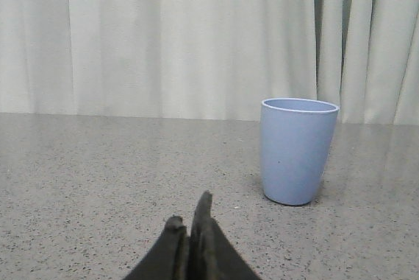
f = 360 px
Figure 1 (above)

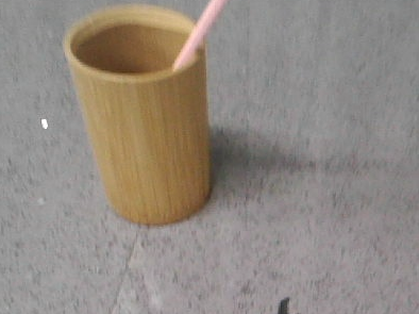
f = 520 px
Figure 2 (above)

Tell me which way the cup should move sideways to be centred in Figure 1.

Left.

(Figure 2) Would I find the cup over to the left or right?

Left.

